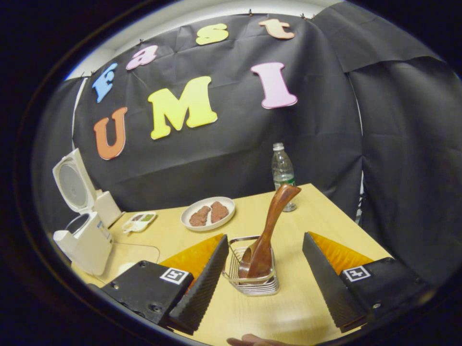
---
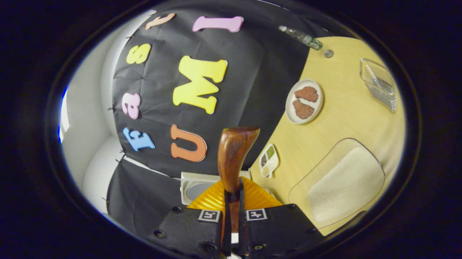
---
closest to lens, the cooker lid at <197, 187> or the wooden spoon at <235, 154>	wooden spoon
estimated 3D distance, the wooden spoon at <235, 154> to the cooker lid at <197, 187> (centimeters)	39
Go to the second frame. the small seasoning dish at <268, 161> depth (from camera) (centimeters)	60
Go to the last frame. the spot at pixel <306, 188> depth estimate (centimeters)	29
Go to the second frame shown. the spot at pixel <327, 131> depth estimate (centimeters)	28
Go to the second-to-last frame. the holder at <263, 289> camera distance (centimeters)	17
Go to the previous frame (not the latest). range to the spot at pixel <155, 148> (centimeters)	73
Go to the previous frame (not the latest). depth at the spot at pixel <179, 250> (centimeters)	37
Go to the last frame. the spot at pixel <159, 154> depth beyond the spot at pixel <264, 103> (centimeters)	23
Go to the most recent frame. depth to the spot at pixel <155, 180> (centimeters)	84
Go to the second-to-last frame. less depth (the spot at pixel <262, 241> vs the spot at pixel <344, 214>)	spot at pixel <262, 241>
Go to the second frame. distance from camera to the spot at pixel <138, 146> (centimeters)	82
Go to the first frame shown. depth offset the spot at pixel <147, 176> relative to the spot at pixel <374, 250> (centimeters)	59
